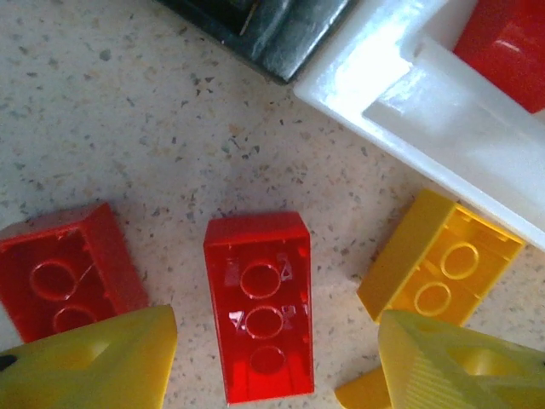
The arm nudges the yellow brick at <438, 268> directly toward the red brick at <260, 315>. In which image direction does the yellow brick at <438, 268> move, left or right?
left
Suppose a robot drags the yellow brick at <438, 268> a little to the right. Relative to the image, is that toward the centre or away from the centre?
away from the centre
